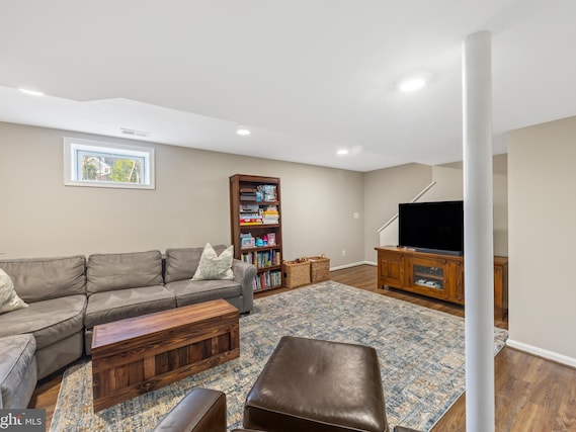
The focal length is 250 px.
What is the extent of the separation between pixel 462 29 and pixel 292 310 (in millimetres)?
3101

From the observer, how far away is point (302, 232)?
5.01 m

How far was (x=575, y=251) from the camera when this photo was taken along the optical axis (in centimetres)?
193

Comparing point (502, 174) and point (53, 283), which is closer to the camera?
point (53, 283)

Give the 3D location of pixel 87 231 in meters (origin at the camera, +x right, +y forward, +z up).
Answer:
(-2.42, 3.13, -0.18)

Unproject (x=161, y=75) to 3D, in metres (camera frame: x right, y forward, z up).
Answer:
(-0.75, 1.52, 0.84)

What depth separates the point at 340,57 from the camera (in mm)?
1313

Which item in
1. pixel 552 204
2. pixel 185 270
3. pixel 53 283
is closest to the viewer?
pixel 552 204

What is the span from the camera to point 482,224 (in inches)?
42.0

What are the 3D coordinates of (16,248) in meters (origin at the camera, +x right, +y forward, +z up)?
(-2.91, 2.81, -0.35)

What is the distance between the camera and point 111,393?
67.1 inches

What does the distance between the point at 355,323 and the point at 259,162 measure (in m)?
3.02

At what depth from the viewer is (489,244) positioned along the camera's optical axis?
1.08 metres

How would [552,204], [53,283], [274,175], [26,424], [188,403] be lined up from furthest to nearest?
[274,175] > [53,283] > [552,204] > [26,424] > [188,403]

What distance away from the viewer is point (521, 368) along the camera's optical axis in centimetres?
196

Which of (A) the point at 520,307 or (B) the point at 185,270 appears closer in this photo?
(A) the point at 520,307

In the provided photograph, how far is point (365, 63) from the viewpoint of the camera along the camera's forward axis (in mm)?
1359

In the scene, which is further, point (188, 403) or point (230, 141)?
point (230, 141)

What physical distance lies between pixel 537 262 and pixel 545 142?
1081 mm

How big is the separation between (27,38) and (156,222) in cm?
258

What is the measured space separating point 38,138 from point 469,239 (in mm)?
4138

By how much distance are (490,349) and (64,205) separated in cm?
409

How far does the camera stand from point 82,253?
3.12m
